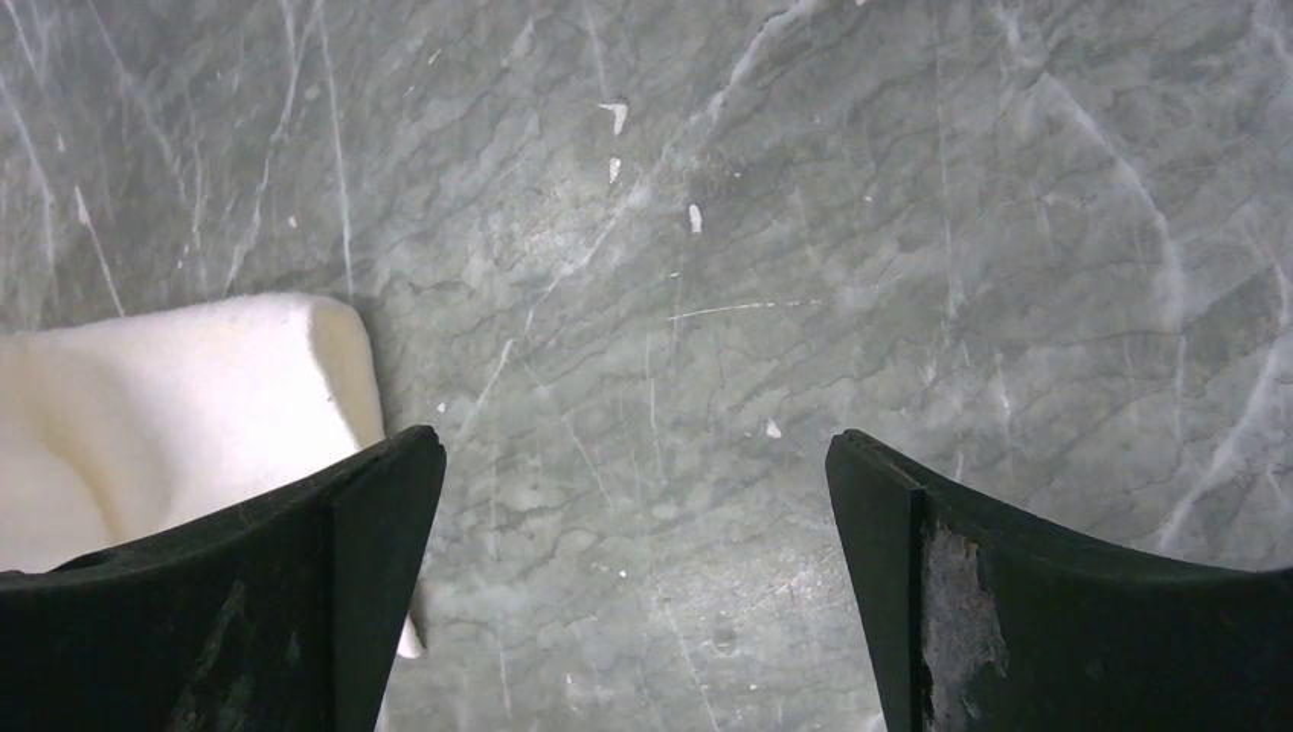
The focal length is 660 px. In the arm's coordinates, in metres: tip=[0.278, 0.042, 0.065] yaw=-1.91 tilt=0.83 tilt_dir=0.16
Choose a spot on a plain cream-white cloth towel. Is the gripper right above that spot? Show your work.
Plain cream-white cloth towel: pixel (177, 410)
Where the gripper would land: (732, 395)
Gap right in the picture ≈ -0.293 m
Gap up in the picture ≈ -0.037 m
Picture right, in the arm's axes = (cos(yaw), sin(yaw)) = (cos(-1.91), sin(-1.91)) = (-0.333, -0.943)
Picture up, in the arm's axes = (-sin(yaw), cos(yaw)) = (0.943, -0.333)
Move = gap right · picture right + gap up · picture up = -0.293 · (-0.333, -0.943) + (-0.037) · (0.943, -0.333) = (0.063, 0.289) m
New position = tip + move = (0.278, 0.042) + (0.063, 0.289) = (0.341, 0.331) m
Length of the move = √(0.063² + 0.289²) = 0.296 m
Lined up (within 0.02 m)? 0.296 ≥ 0.02, so no
